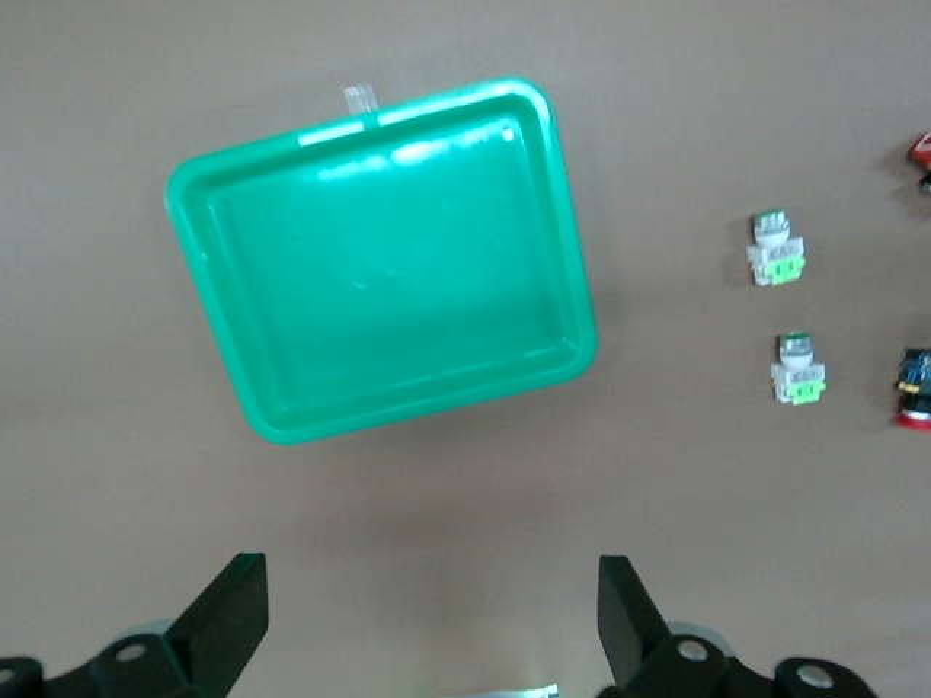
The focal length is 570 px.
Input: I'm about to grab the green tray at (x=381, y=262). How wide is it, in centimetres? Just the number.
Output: 33.2
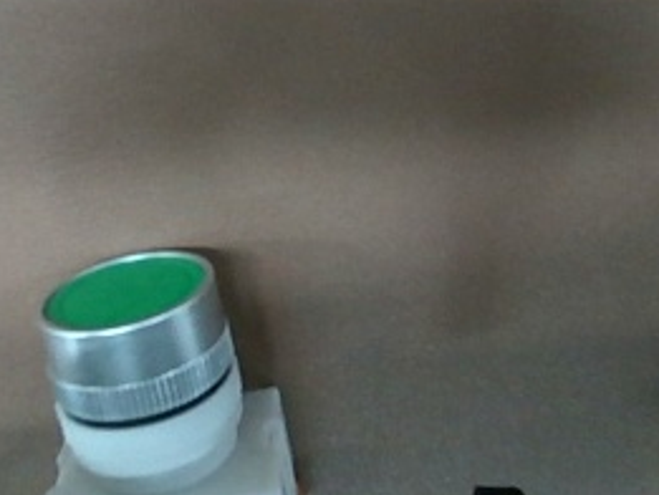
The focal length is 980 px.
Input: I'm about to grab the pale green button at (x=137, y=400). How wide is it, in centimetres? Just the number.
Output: 2.7
